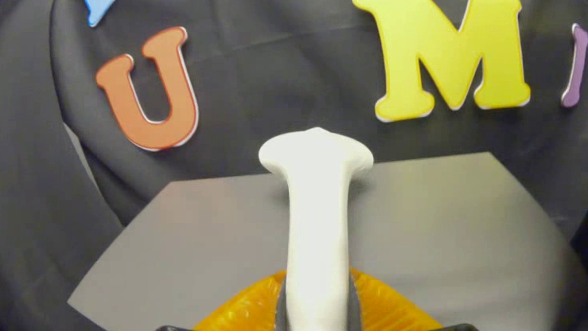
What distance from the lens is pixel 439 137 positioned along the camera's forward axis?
0.448 m

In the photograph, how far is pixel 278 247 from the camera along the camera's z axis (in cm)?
22.2

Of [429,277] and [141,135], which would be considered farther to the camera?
[141,135]

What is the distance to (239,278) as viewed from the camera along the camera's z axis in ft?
0.622

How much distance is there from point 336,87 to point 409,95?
0.136 metres

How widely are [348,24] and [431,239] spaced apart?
408 mm

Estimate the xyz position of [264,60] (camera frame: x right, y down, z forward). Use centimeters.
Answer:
(-5.8, -21.7, 42.9)

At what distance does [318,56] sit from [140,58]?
0.384 meters

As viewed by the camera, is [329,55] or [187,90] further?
[187,90]

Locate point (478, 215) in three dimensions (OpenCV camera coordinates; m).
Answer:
(0.179, 0.056, 0.199)

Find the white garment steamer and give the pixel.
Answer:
(317,229)

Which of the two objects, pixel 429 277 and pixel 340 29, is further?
pixel 340 29

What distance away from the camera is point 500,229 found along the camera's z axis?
17.0 centimetres

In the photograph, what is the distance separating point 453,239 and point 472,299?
0.233 ft

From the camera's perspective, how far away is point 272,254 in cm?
21.3

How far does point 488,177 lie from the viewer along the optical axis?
0.822 ft

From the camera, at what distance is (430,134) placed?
0.451 meters

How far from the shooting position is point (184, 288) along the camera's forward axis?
185 millimetres

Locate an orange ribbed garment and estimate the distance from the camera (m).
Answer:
(392, 313), 0.086 m
